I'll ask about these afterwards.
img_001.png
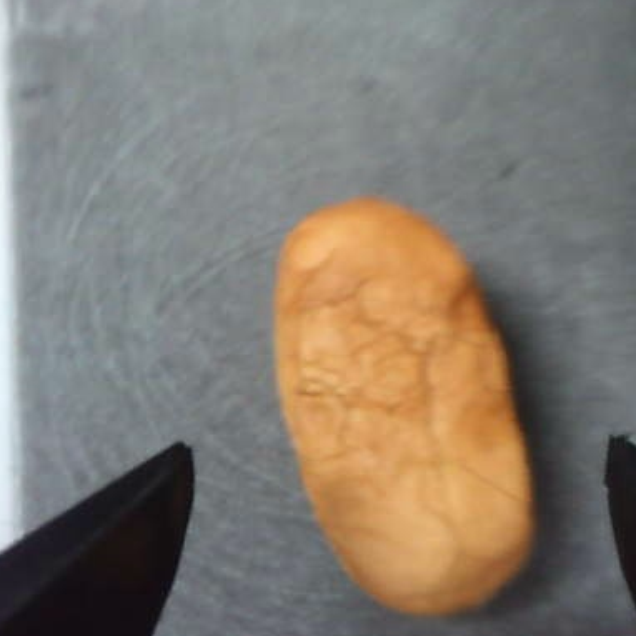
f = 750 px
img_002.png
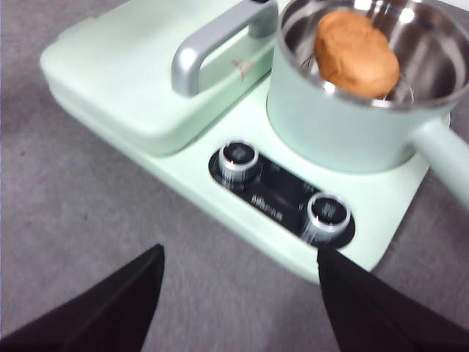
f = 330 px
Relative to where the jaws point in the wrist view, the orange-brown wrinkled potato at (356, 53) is 6.7 cm up.
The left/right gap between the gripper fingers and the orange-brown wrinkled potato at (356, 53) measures 9.2 cm right.
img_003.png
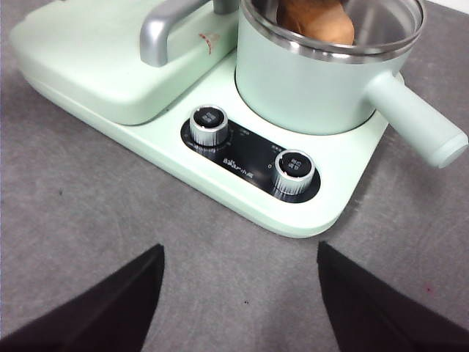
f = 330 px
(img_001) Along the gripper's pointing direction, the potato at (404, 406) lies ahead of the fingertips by 3.1 cm.
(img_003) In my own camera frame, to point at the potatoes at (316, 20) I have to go up.
